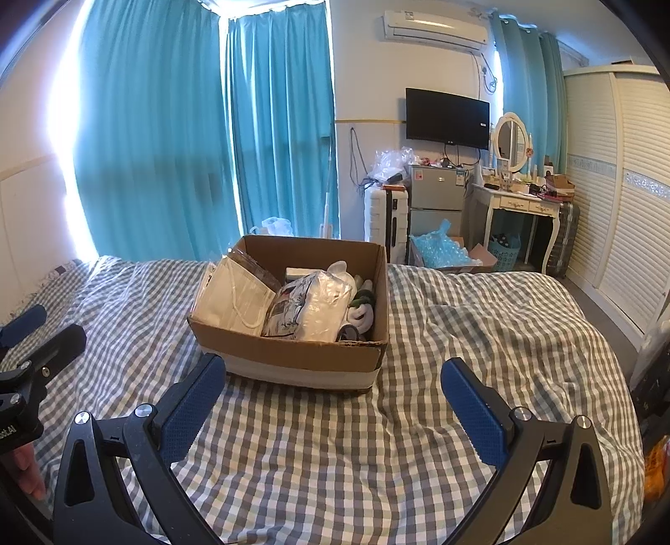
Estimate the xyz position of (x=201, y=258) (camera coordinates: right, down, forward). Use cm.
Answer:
(-92.9, -16.5, 164.4)

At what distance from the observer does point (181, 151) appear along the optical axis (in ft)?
4.218

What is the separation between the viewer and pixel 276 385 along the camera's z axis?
0.302 m

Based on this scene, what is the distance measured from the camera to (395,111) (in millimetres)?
1625

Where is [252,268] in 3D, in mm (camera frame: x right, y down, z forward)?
(-100, -17, 307)

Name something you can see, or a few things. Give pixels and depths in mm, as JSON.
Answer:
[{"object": "bed", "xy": [461, 336], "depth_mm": 335}]

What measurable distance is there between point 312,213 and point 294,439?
2064 millimetres

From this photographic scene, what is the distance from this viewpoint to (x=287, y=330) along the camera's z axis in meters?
0.257

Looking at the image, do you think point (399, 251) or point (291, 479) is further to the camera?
point (399, 251)

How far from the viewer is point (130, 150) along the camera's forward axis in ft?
2.840

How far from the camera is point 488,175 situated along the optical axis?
5.237ft

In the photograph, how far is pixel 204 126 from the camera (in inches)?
57.55

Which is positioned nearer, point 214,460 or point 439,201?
point 214,460

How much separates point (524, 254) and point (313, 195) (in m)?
2.003

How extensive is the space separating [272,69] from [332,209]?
1.369 metres

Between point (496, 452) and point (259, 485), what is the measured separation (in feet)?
0.786

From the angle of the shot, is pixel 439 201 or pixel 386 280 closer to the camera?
pixel 386 280

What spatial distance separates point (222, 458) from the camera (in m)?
0.214
